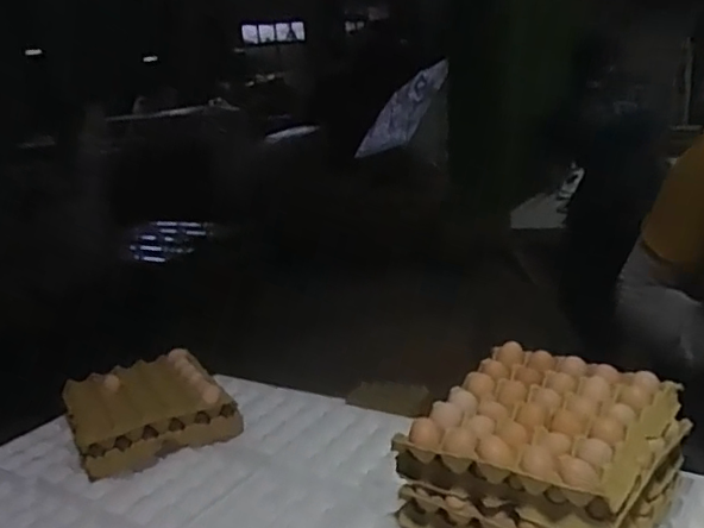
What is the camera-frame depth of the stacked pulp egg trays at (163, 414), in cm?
140.9
